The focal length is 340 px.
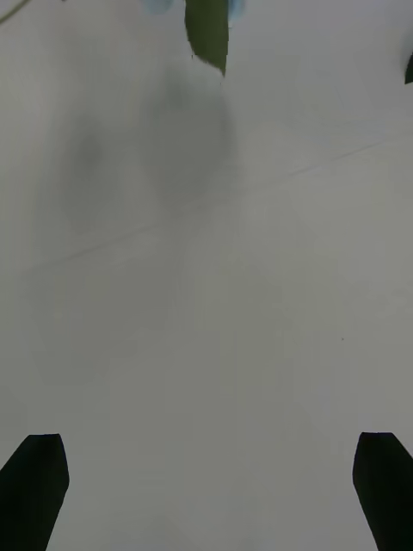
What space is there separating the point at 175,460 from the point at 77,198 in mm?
295

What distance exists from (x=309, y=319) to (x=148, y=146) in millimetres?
254

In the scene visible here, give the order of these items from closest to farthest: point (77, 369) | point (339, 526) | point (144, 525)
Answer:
point (339, 526) < point (144, 525) < point (77, 369)

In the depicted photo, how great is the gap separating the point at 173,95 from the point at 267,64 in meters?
0.11

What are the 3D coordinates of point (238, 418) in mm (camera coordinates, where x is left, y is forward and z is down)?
(-31, 289, 122)

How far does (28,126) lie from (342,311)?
0.44 meters

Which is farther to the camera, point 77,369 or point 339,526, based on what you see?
point 77,369

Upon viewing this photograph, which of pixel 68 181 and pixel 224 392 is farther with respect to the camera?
pixel 68 181

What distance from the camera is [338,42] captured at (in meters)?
0.35

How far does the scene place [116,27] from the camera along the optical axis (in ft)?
1.43

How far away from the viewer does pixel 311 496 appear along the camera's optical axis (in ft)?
0.86

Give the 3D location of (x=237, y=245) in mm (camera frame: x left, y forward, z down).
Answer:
(-34, 325, -30)

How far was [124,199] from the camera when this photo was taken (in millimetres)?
372

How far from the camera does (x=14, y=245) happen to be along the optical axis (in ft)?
1.31

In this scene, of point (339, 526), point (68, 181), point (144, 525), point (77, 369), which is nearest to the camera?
point (339, 526)

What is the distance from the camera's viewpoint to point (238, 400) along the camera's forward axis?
292 millimetres

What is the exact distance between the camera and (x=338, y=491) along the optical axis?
10.13 inches

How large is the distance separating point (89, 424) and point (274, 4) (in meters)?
0.49

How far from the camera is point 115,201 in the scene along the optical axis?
374 mm

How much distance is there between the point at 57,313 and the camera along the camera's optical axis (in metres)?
0.36

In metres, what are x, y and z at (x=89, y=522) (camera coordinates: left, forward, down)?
(0.101, 0.302, 0.222)

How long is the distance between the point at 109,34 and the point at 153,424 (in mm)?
477

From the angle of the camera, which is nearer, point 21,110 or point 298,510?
point 298,510
